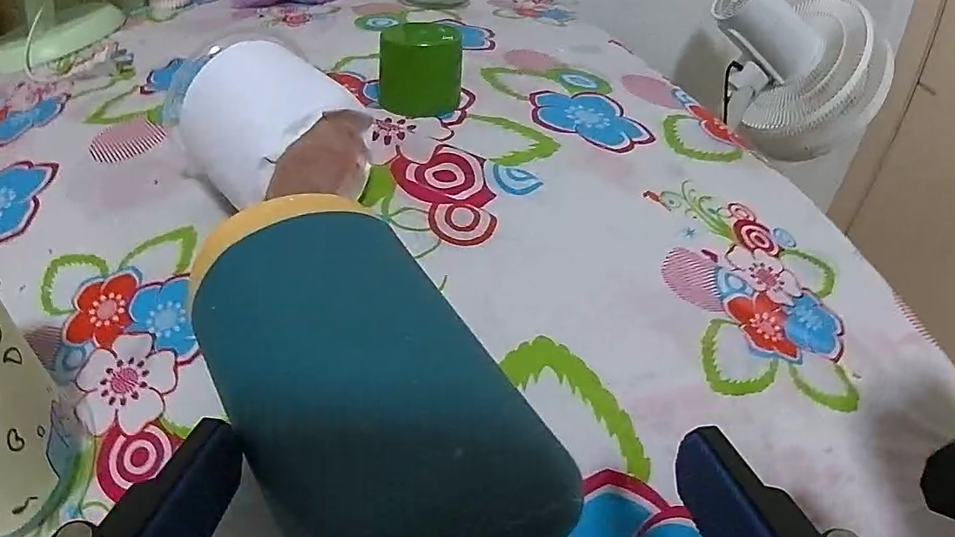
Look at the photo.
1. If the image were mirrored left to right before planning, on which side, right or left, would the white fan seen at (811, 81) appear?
Left.
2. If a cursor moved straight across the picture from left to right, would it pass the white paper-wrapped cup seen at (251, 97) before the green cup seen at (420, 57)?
Yes.
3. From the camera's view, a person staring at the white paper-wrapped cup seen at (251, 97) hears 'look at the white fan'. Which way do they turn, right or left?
Right.
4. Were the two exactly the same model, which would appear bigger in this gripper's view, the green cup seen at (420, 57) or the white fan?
The green cup.
